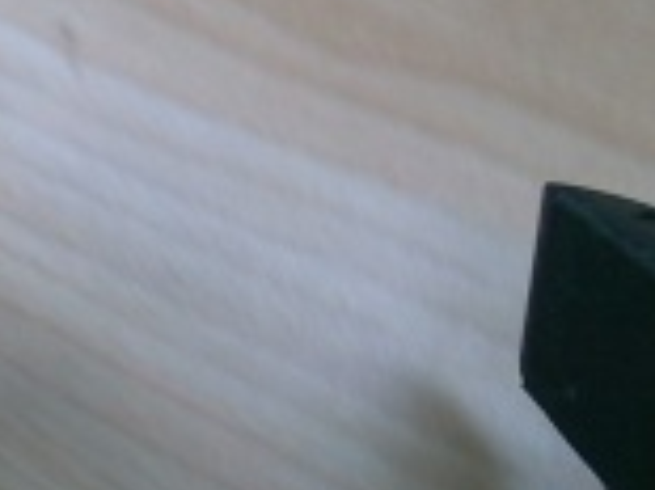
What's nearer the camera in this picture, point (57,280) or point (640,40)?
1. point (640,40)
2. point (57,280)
2
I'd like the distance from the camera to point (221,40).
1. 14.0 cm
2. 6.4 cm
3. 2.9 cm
1
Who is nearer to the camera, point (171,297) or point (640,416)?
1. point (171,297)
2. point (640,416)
2
